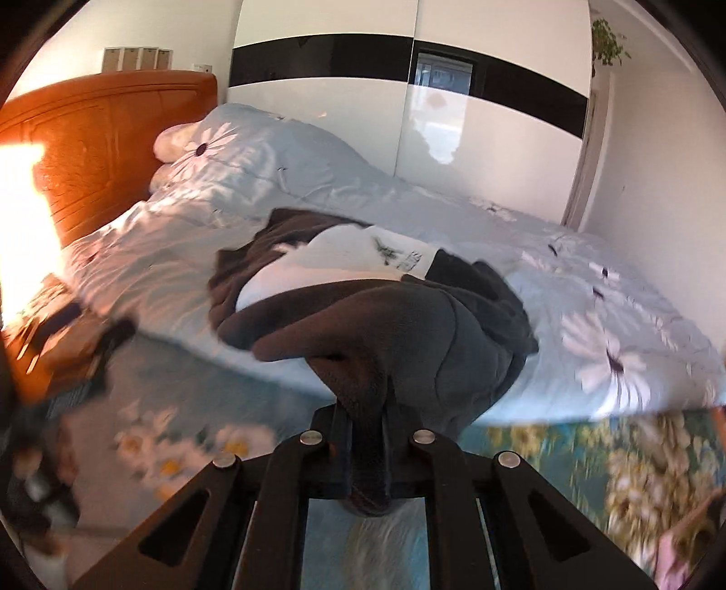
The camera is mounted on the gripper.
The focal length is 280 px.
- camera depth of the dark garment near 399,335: 10 centimetres
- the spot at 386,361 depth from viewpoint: 10 centimetres
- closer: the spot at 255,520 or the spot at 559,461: the spot at 255,520
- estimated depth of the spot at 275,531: 4 centimetres
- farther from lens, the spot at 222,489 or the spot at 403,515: the spot at 403,515
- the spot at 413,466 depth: 6 centimetres
